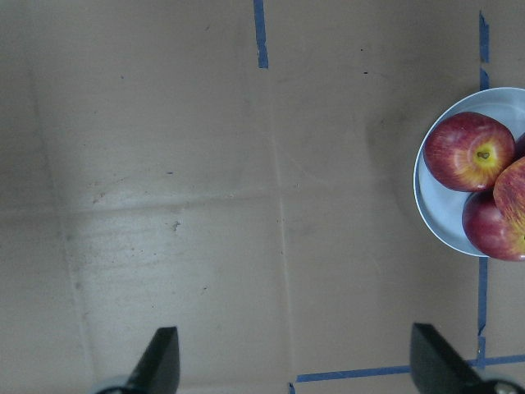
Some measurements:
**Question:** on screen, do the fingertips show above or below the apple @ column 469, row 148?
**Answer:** In the 2D image, the fingertips are below the apple @ column 469, row 148.

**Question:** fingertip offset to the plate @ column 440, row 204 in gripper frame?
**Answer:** Travel 18.2cm to the right, 2.0cm up and 26.6cm forward.

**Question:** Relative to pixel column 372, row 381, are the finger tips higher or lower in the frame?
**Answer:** The finger tips are higher in the frame.

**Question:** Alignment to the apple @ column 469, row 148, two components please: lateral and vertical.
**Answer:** Move the gripper 17.7cm to the right and 8.1cm up.

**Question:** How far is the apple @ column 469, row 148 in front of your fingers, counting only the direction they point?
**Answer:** Around 20.1cm to go.

